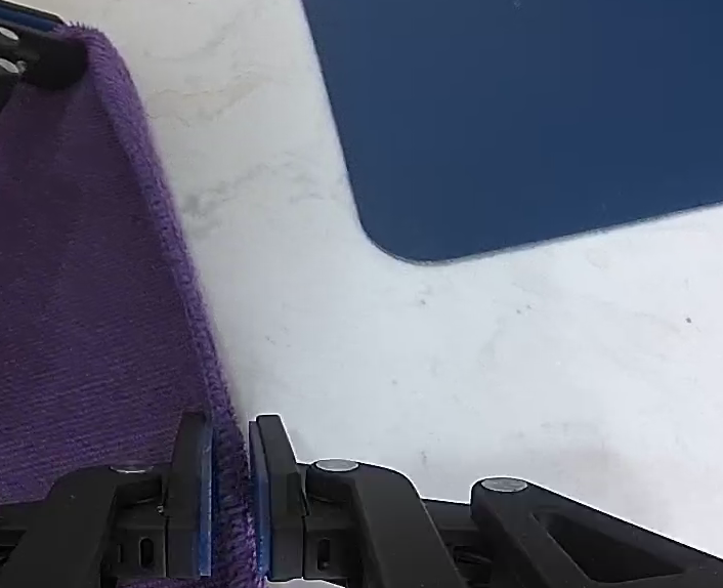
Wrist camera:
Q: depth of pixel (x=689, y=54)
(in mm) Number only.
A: 235
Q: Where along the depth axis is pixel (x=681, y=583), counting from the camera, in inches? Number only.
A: 2.7
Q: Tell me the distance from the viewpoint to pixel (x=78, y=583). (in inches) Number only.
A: 2.6
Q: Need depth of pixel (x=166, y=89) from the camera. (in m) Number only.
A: 0.246
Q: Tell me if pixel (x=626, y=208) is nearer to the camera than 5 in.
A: no
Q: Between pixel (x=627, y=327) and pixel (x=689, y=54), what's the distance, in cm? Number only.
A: 11.2
